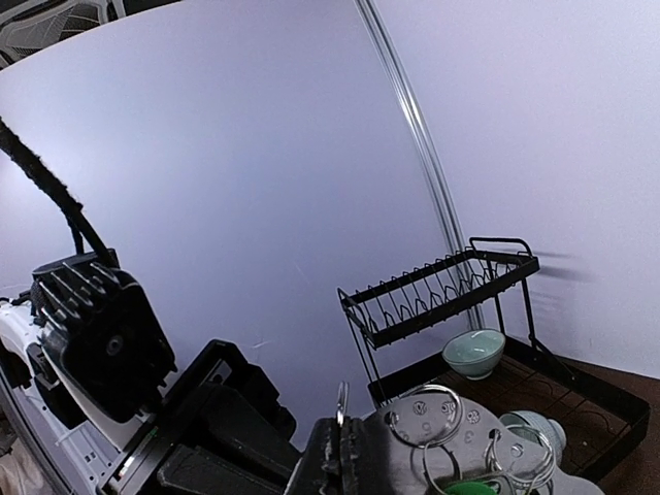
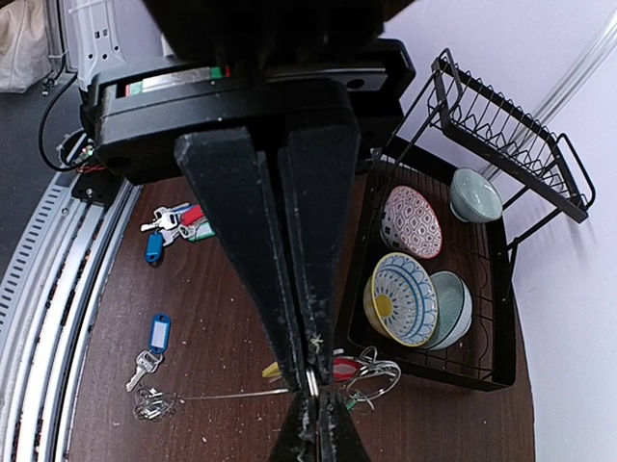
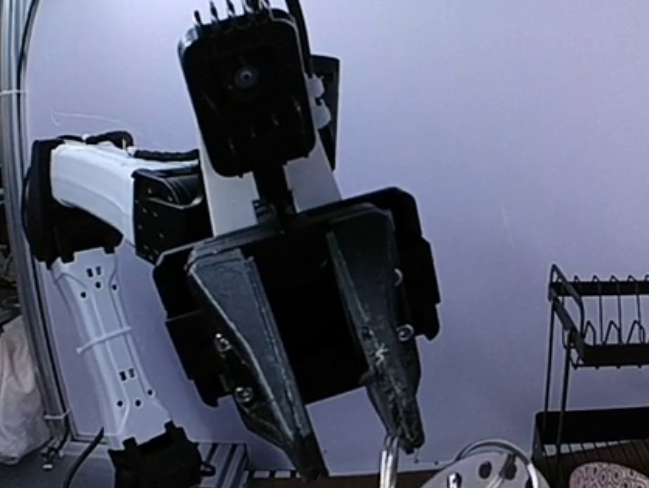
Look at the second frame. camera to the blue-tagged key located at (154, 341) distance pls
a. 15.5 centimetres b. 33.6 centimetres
b

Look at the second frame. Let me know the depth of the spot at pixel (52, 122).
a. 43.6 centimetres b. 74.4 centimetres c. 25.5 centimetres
a

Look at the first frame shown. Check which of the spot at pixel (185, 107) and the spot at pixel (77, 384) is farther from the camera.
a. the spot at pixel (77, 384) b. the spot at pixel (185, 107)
b

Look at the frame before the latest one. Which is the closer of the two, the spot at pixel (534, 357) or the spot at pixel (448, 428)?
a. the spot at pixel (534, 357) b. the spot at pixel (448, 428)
b

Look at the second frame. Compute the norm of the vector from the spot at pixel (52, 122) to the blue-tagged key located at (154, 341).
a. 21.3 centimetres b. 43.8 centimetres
b

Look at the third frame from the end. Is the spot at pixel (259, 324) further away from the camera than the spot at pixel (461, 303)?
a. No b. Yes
b

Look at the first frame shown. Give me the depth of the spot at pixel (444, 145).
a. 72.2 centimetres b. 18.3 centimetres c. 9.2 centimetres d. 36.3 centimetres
a

